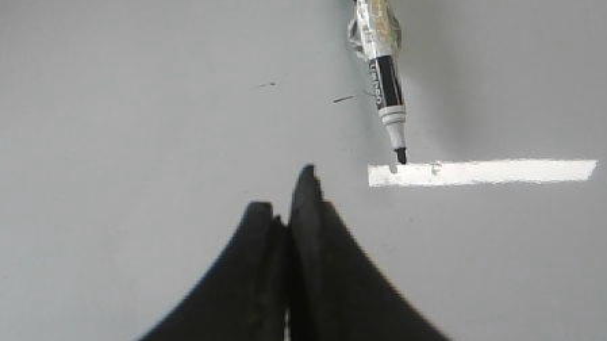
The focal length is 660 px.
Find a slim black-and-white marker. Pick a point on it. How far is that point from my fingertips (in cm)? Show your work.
Where the fingertips would meet: at (290, 289), depth: about 11.6 cm
Slim black-and-white marker: at (376, 46), depth: about 35.8 cm
Forward = object depth - fingertip depth = 35.8 - 11.6 = 24.2 cm
Right of the fingertips: about 4.5 cm
Down from the fingertips: about -6.2 cm
Straight-line distance = sqrt(forward^2 + right^2 + down^2) = sqrt(24.2^2 + 4.5^2 + (-6.2)^2) = 25.4 cm
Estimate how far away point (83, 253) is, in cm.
36.6
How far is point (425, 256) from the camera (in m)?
0.362
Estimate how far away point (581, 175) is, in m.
0.367
